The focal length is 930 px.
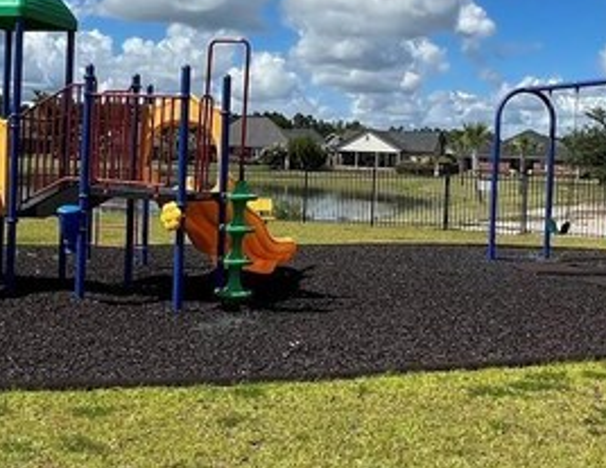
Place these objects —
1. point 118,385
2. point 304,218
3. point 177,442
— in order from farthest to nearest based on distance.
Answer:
point 304,218 → point 118,385 → point 177,442

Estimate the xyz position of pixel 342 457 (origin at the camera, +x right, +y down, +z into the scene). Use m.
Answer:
(0.20, 1.21, 5.32)

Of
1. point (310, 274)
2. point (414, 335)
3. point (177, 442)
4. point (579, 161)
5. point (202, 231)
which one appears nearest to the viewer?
point (177, 442)

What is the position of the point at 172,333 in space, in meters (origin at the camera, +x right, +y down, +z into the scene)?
(-1.18, 0.88, 8.52)

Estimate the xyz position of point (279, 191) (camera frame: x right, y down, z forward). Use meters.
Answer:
(-1.01, -1.80, 38.43)

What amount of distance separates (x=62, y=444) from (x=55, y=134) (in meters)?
5.94

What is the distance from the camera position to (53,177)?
35.0 feet

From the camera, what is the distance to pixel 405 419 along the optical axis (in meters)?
6.15

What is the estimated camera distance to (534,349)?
27.6 feet

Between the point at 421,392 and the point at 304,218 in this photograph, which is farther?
the point at 304,218

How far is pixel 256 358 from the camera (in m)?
7.61

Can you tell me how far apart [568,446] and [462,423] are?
0.66 meters

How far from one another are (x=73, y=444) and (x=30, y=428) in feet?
1.39

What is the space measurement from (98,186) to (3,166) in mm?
1185

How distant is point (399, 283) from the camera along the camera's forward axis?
12044 millimetres

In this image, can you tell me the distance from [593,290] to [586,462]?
23.6 ft

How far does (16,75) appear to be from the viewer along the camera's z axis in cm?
1083

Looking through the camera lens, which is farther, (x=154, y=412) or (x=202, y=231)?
(x=202, y=231)

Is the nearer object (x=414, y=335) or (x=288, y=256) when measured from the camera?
(x=414, y=335)

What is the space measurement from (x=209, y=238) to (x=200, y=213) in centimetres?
34

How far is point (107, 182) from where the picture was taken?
10.2 metres

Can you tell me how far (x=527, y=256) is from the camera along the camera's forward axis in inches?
639

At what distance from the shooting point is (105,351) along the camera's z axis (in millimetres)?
7674
